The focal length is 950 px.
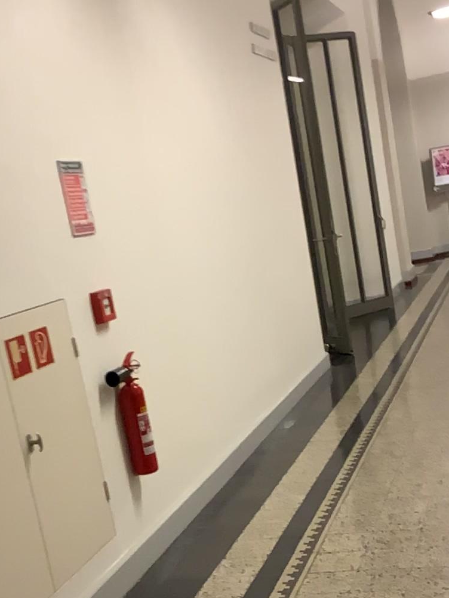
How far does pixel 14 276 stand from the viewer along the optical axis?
343 cm

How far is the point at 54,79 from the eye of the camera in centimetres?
398

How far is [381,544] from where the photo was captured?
148 inches

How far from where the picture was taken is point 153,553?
13.5ft

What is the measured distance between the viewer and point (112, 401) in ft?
13.2

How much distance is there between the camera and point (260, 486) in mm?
4912

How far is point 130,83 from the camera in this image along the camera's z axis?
4800 millimetres

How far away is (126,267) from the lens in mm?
4423
